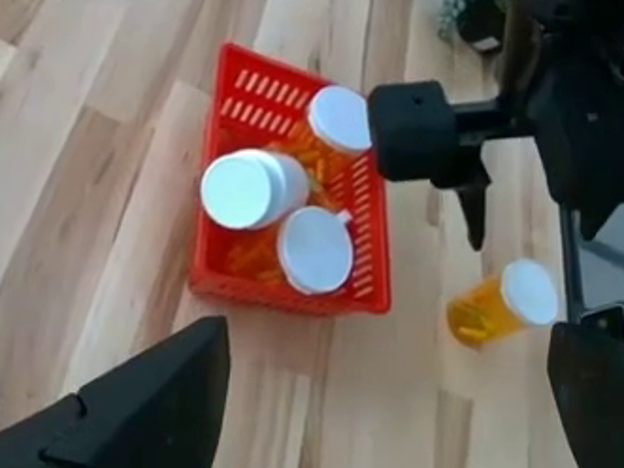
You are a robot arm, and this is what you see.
1. If the pill bottle seen at (x=509, y=304) had been mistakenly moved to exactly where the white cap seen at (x=336, y=102) is, which way would it need to go back in the image, left or right?
(A) left
(B) right
(B)
2. Suppose a calibration error shifted a marker from the pill bottle seen at (x=509, y=304) to the white cap seen at (x=336, y=102). In which direction is the shift, left or right?
(A) right
(B) left
(B)
